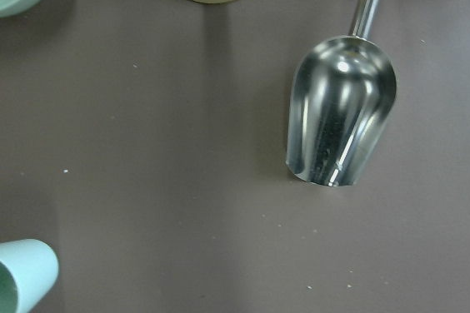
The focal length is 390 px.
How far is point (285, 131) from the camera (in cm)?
39.4
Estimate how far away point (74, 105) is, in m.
0.390
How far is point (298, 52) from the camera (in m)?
0.401
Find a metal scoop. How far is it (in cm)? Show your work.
Pixel: (343, 94)
Opposite edges: (314, 47), (395, 79)
Size in the image = √((395 − 314)² + (79 − 47)²) = 87 px
True size ≈ 8.1 cm
Distance = focal length × true size ÷ size in the image = 390 × 8.1 ÷ 87 = 36.3 cm
